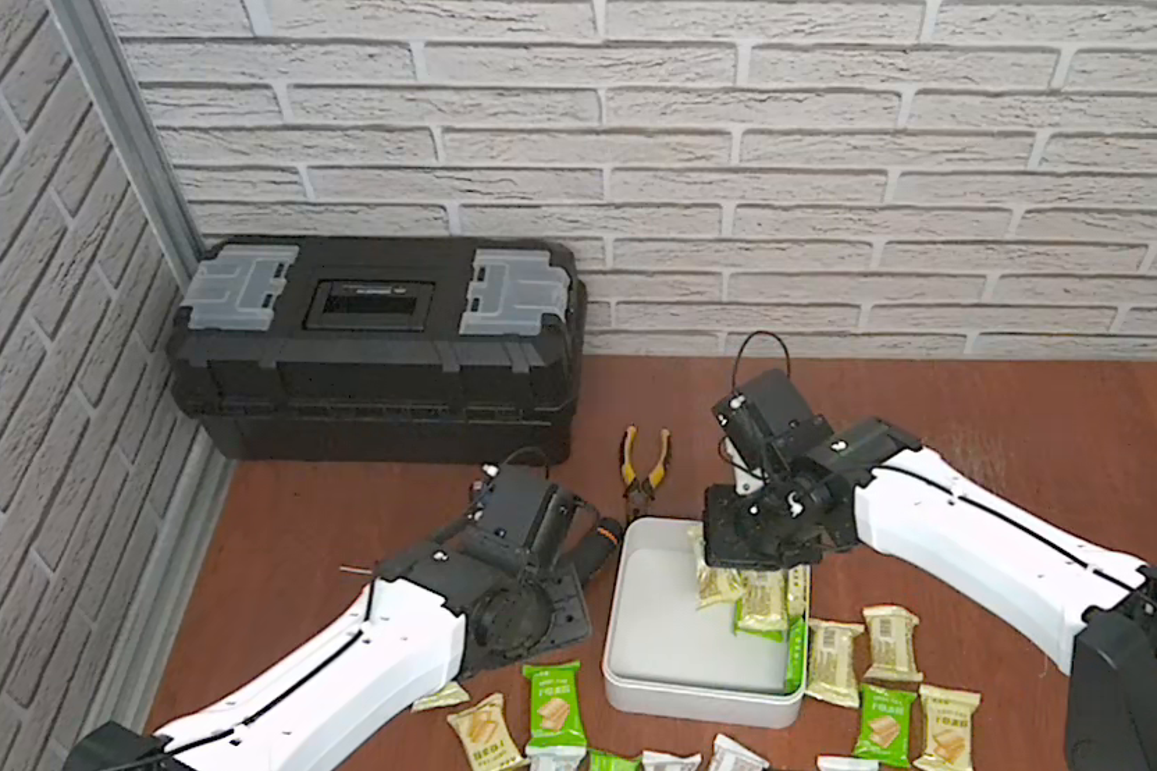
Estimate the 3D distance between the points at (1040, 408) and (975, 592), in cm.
65.6
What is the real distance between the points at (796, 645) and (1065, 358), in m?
0.581
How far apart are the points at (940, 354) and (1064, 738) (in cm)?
76.6
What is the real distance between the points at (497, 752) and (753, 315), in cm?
59.7
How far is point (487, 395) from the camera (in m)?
1.025
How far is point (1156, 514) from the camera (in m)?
1.093
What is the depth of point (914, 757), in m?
0.908
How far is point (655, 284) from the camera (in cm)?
118.2
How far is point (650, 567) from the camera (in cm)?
104.7
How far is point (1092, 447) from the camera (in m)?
1.153
